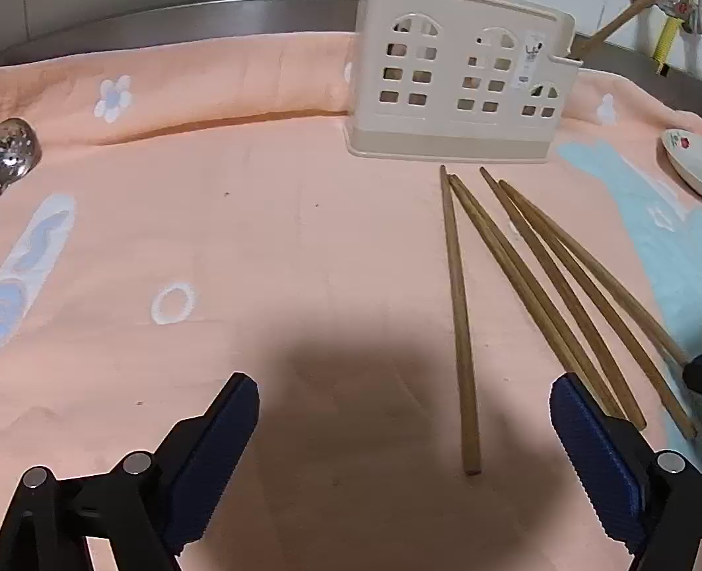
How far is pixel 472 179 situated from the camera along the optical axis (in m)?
0.306

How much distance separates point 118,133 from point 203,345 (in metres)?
0.256

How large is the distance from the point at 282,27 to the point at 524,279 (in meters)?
0.295

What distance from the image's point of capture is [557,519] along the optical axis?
0.136m

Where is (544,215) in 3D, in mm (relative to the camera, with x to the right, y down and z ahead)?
(143, -52, 274)

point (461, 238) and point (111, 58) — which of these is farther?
point (111, 58)

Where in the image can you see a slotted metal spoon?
(9, 158)

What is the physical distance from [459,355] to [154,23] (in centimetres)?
36.9

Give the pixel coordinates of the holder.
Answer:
(455, 72)

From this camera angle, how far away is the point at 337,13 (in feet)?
1.014

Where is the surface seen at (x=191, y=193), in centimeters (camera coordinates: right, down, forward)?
(-11.5, -6.3, 27.0)

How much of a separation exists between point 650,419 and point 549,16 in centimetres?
28.4

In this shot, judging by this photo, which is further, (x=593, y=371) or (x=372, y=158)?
(x=372, y=158)

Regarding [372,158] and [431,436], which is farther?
[372,158]

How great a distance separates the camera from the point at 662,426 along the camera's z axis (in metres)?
0.162

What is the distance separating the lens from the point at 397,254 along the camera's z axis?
241 mm

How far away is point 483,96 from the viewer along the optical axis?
0.282 metres

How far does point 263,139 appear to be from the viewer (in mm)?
325

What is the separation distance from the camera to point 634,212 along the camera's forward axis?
30.1 cm
